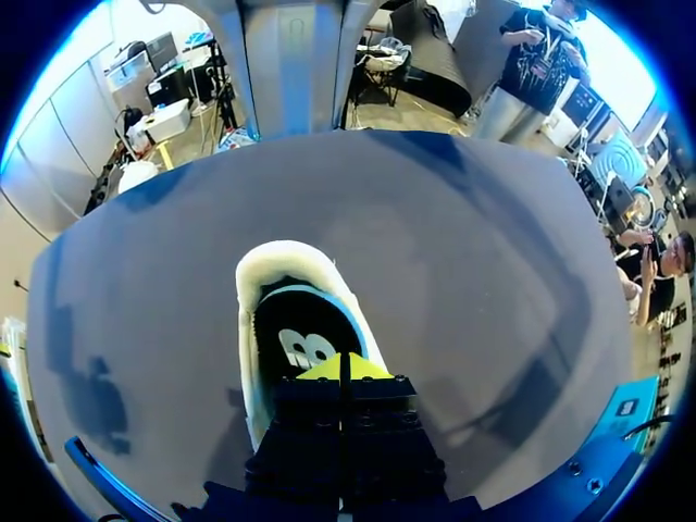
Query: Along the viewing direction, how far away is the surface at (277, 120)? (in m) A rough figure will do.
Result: Measured from the camera, the surface at (277, 120) is 0.52 metres away.
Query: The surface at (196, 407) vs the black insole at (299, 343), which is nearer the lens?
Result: Of the black insole at (299, 343) and the surface at (196, 407), the one nearer the lens is the black insole at (299, 343).
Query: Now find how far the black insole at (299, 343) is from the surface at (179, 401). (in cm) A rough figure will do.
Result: The segment joining the surface at (179, 401) and the black insole at (299, 343) has a length of 17 centimetres.
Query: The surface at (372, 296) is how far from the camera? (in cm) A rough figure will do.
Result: Relative to the camera, the surface at (372, 296) sits at a depth of 21 centimetres.
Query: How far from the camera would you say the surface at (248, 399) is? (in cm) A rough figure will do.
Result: The surface at (248, 399) sits 9 centimetres from the camera.
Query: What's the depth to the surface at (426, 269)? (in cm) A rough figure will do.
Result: The surface at (426, 269) appears at a camera distance of 23 centimetres.
